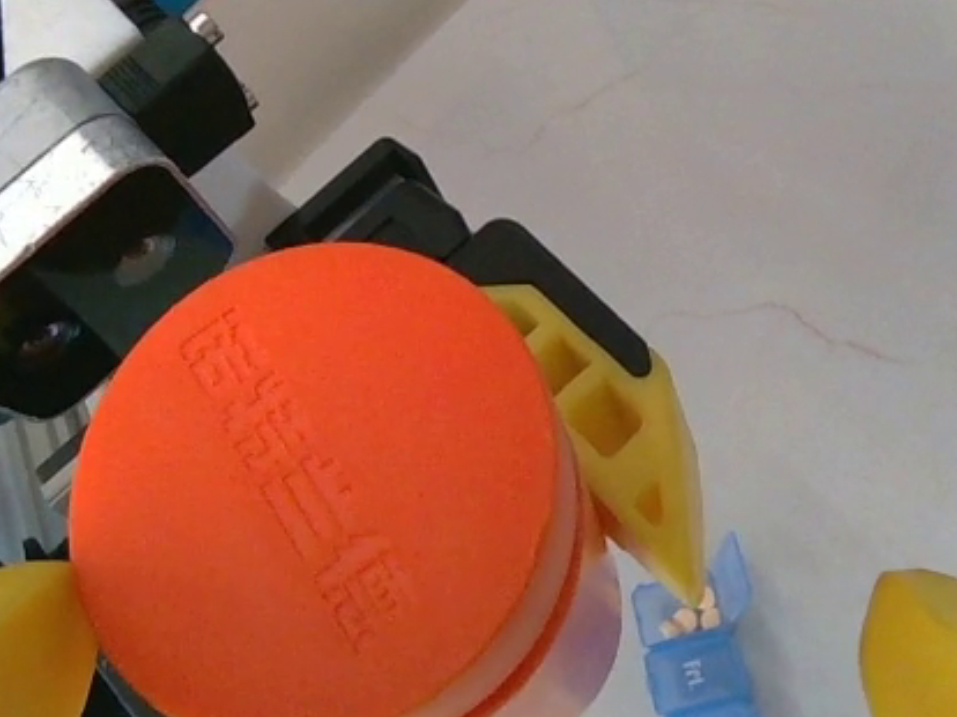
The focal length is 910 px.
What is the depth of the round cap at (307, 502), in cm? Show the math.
Physical size ≈ 4.8 cm
Edge pixels: (130, 680), (497, 312)
Size in pixels = sqrt((497 - 130)^2 + (680 - 312)^2) = 520 px
Depth = focal length * physical size / size in pixels = 910 * 4.8 / 520 = 8.4 cm
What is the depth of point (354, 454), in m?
0.086
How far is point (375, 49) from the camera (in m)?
0.814
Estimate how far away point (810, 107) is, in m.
0.523
